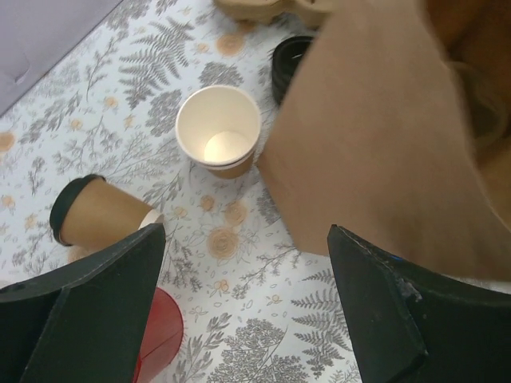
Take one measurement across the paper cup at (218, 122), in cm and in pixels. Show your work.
True size ~ 8.8 cm
Edges: (207, 168), (228, 86)
Size in pixels = sqrt((228 - 207)**2 + (168 - 86)**2) = 85 px
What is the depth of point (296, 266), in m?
0.384
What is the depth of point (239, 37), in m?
0.459
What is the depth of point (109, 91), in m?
0.452
